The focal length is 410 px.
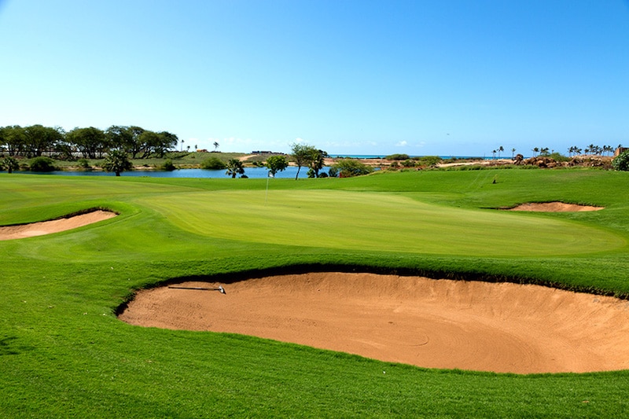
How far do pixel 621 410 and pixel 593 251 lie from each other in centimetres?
1288

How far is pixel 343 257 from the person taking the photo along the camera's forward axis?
14.5 m

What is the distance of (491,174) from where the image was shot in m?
60.3

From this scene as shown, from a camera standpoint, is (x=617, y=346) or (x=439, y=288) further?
(x=439, y=288)

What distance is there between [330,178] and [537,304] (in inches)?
2450

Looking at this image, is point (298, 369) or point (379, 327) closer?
point (298, 369)

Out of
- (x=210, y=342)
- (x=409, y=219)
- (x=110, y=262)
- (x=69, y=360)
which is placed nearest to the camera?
(x=69, y=360)

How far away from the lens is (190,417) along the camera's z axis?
18.2ft

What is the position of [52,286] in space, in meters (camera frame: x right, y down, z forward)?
(-7.39, 2.17, 11.63)

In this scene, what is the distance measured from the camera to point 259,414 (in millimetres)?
5695

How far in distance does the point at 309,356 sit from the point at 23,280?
9.06 m

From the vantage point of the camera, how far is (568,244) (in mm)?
18172

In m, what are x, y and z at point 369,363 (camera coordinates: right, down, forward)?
(1.12, 3.16, 8.46)

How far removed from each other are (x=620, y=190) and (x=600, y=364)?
126ft

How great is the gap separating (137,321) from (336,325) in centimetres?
523

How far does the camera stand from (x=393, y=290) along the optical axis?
43.8ft

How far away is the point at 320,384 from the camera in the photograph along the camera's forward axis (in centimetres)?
692

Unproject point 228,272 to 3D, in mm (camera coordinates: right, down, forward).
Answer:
(-2880, 2104, 13812)

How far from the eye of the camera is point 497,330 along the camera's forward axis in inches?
436

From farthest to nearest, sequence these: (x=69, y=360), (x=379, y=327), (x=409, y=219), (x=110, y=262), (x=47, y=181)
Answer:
(x=47, y=181)
(x=409, y=219)
(x=110, y=262)
(x=379, y=327)
(x=69, y=360)

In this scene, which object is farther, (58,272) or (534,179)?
(534,179)

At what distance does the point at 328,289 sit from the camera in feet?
44.4

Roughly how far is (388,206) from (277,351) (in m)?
23.3
